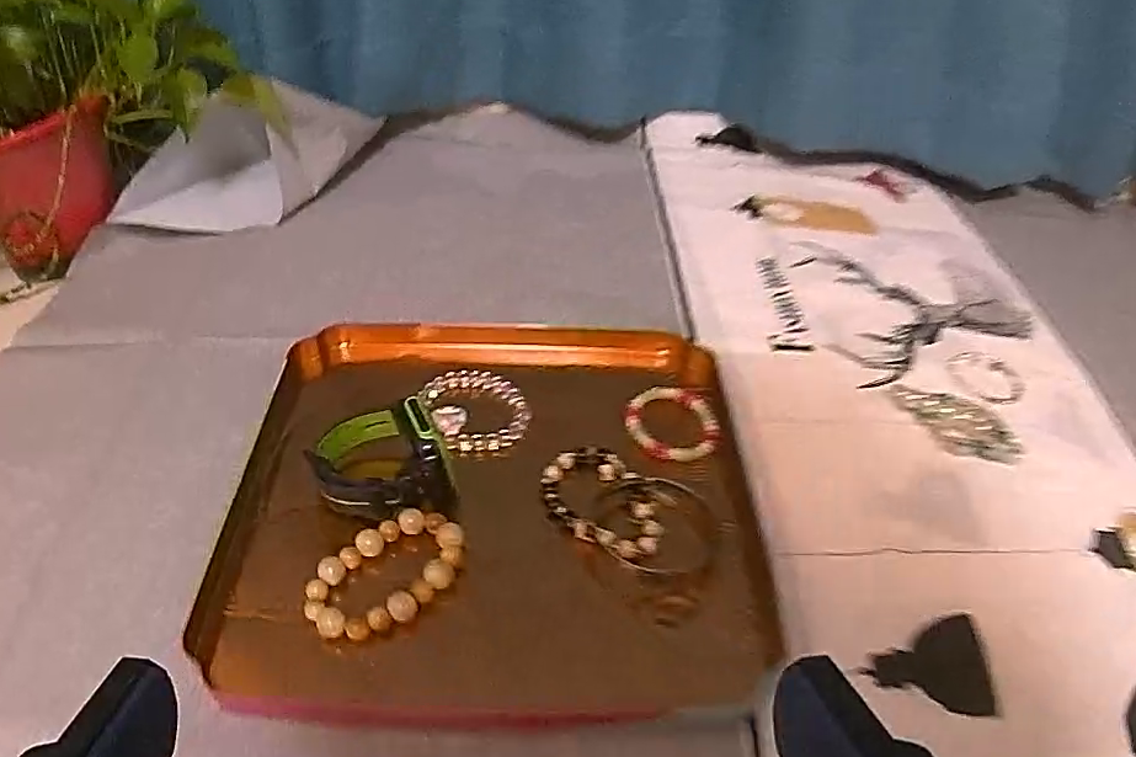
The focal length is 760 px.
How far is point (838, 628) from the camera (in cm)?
30.6
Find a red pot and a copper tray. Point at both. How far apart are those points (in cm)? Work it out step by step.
Red pot: pixel (44, 187), depth ≈ 53.0 cm
Copper tray: pixel (543, 632), depth ≈ 31.8 cm
Offset across the image ≈ 48.6 cm
Depth offset = 53.0 - 31.8 = 21.2 cm
Straight-line distance = √(offset across the image² + depth offset²) = √(48.6² + 21.2²) = 53.0 cm
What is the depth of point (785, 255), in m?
0.549
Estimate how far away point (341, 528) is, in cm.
36.6
